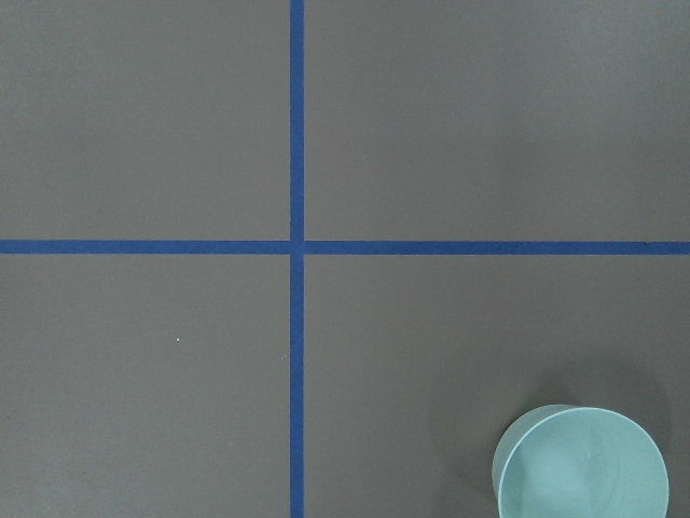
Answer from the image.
Query: Please report the distance between the lens and pixel [677, 412].
Result: 38.7 cm
Query: camera to pixel [645, 494] distance pls
Result: 35.8 cm
Query: please estimate depth for pixel [498, 220]
Result: 37.8 cm
Query: Report the depth value at pixel [549, 500].
Result: 38.1 cm
Query: How far off is pixel [308, 231] from whoever took this picture?
Result: 37.0 cm
